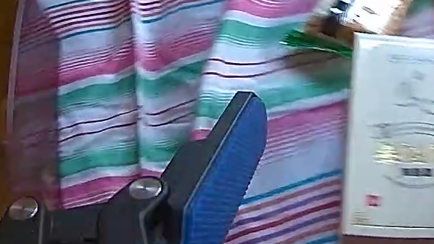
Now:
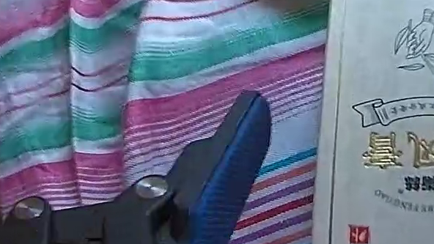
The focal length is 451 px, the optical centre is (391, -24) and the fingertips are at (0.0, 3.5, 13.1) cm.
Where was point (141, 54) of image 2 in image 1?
[205, 98]
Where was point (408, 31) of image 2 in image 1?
[404, 85]
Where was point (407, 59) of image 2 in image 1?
[405, 101]
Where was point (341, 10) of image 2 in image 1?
[359, 71]
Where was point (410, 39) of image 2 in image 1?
[405, 90]
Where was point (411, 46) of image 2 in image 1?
[406, 94]
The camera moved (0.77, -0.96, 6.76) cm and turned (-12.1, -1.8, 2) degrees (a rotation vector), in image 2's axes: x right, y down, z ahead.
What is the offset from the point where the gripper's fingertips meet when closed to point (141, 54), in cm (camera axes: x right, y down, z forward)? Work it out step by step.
In image 1: (205, 98)
Lens distortion: too large to triangulate
Depth by eye ≈ 14.2 cm
Right of the camera ≈ -8.9 cm
Down from the camera ≈ 2.8 cm
From the fingertips = (right, down, depth) - fingertips = (-8.9, 2.8, 14.2) - (0.0, 3.5, 13.1) = (-8.9, -0.7, 1.1) cm
Between the fingers? no
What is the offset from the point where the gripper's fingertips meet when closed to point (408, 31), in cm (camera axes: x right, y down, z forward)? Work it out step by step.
In image 1: (404, 85)
Lens distortion: small
With the camera's turn undone = (404, 85) rotated by (12.1, 1.8, -2) degrees = (420, -13)
Parallax in y = -13 - 31 = -44 px
Pixels from centre = -13 - (-24) = 11 px
Depth = (focal length × move down - pixels from centre × move ahead) / parallax = (451 × (-0.96) - 11 × 6.76) / (-44) = (-432.96 - 74.36) / (-44) = -507.32 / (-44) = 11.5 cm
Right of the camera = (x - centre x) × depth / focal length = (408 - 391) × 11.5 / 451 = 0.4 cm
Down from the camera = (y - centre y) × depth / focal length = (31 - (-24)) × 11.5 / 451 = 1.4 cm
From the fingertips = (right, down, depth) - fingertips = (0.4, 1.4, 11.5) - (0.0, 3.5, 13.1) = (0.4, -2.1, -1.6) cm
Between the fingers? no
